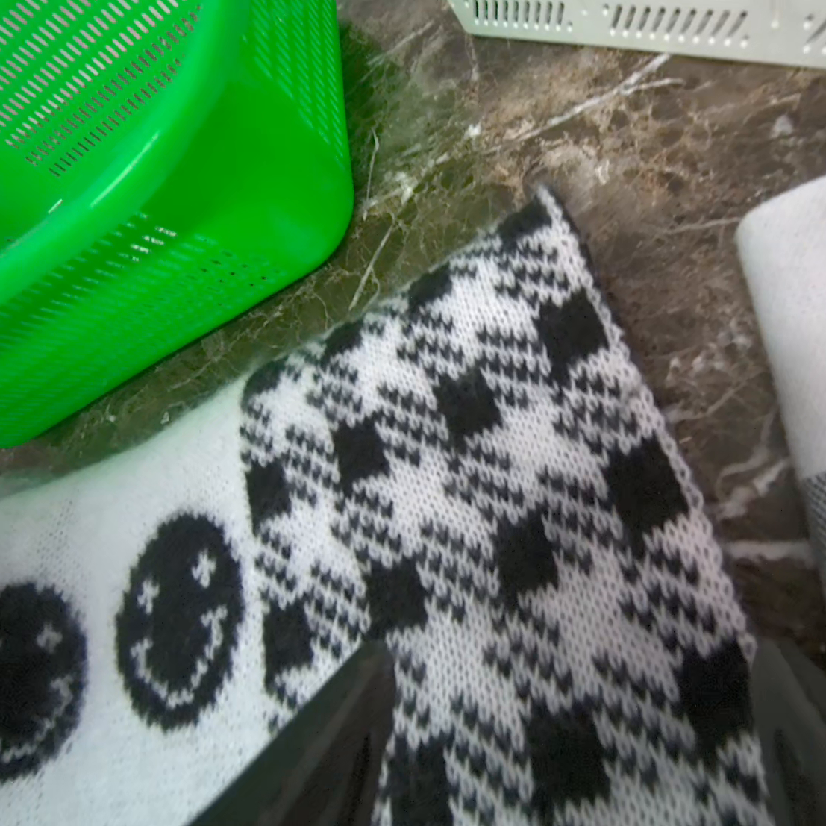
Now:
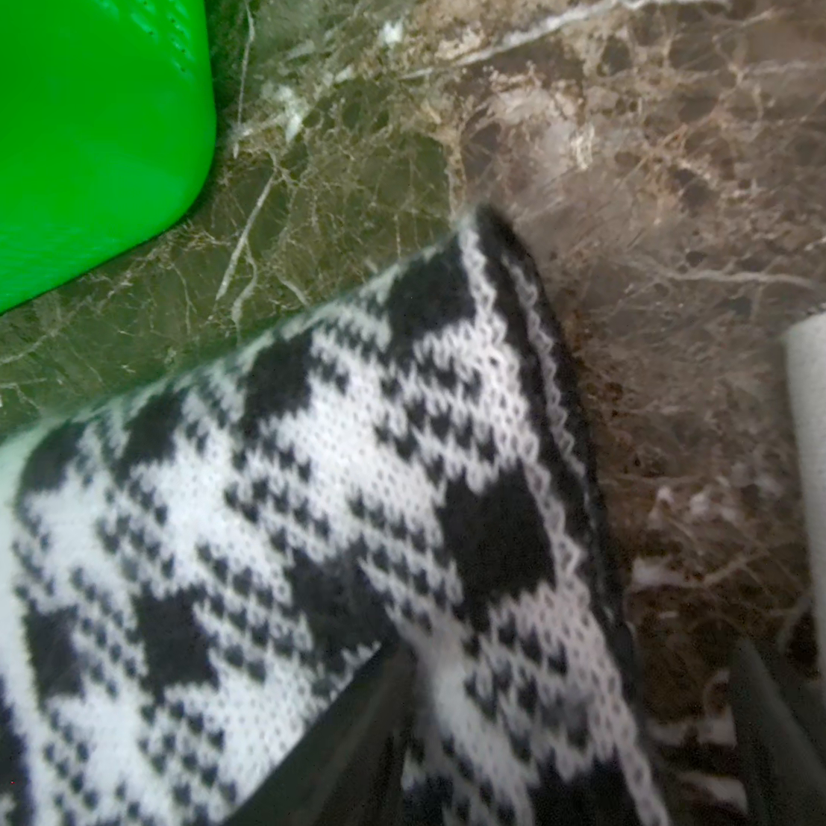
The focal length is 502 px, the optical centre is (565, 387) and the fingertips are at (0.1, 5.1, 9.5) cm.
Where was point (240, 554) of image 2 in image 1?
[406, 384]
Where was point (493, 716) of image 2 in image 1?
[575, 435]
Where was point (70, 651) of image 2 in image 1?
[282, 483]
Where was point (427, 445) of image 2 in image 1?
[527, 287]
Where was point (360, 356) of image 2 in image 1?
[483, 258]
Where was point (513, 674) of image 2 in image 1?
[587, 405]
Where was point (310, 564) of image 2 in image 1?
[450, 381]
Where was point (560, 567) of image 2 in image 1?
[611, 338]
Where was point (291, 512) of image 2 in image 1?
[438, 351]
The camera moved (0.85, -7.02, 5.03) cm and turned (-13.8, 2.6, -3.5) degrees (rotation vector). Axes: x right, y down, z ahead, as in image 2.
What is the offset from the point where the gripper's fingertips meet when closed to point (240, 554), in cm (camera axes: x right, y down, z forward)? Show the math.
Same point in image 1: (406, 384)
Lens distortion: small
Without the rotation = (406, 384) rotated by (13.8, -2.6, 3.5) degrees = (379, 248)
Parallax in y = 248 - 554 = -306 px
Pixels from centre = 248 - 387 = -139 px
Depth = (focal length · move down - pixels from centre · move ahead) / parallax = (502 · (-7.02) - (-139) · 5.03) / (-306) = (-3524.04 - (-699.17)) / (-306) = -2824.87 / (-306) = 9.2 cm
Right of the camera ≈ -6.0 cm
Down from the camera ≈ 2.9 cm
From the fingertips = (right, down, depth) - fingertips = (-6.0, 2.9, 9.2) - (0.1, 5.1, 9.5) = (-6.1, -2.2, -0.3) cm
Would closing now pinch that exact spot? no
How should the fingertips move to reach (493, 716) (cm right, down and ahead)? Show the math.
Same point in image 1: (575, 435)
Lens distortion: small
Without the rotation = (575, 435) rotated by (13.8, -2.6, 3.5) degrees = (553, 313)
Parallax in y = 313 - 716 = -403 px
Pixels from centre = 313 - 387 = -74 px
Depth = (focal length · move down - pixels from centre · move ahead) / parallax = (502 · (-7.02) - (-74) · 5.03) / (-403) = (-3524.04 - (-372.22)) / (-403) = -3151.82 / (-403) = 7.8 cm
Right of the camera ≈ -1.1 cm
Down from the camera ≈ 4.8 cm
From the fingertips = (right, down, depth) - fingertips = (-1.1, 4.8, 7.8) - (0.1, 5.1, 9.5) = (-1.2, -0.3, -1.7) cm
Would closing now pinch that exact spot? maybe
